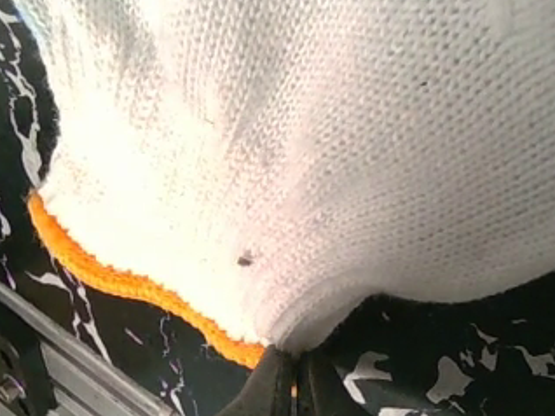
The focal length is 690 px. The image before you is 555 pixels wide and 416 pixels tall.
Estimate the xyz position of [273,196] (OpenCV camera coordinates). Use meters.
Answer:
(-0.001, -0.002, 0.114)

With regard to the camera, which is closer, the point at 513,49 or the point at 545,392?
the point at 513,49

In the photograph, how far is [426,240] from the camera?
101 mm

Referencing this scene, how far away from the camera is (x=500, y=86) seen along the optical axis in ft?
0.271

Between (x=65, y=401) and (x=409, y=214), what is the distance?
230 mm

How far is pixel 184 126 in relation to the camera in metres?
0.121

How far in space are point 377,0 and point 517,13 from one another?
0.057 ft

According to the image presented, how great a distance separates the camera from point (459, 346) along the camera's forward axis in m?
0.123

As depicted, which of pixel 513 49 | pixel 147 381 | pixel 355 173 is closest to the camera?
pixel 513 49

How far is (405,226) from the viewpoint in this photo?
0.331 ft

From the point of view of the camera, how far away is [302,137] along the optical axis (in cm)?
10.4

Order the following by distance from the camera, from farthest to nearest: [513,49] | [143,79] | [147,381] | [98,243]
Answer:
1. [147,381]
2. [98,243]
3. [143,79]
4. [513,49]

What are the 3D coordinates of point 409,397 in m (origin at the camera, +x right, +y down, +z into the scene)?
(0.028, 0.040, 0.140)

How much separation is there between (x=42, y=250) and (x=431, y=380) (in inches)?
5.33

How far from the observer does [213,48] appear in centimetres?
10.6

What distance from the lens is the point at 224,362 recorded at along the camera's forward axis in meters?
0.182

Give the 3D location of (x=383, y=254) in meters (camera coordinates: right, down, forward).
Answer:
(0.017, 0.007, 0.107)

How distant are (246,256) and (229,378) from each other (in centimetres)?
6.9

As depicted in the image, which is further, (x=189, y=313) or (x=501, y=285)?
(x=189, y=313)

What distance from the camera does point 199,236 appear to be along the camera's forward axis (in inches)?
5.20

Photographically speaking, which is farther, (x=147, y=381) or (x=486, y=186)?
(x=147, y=381)

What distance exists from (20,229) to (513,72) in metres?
0.178

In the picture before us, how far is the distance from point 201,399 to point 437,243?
0.405 feet
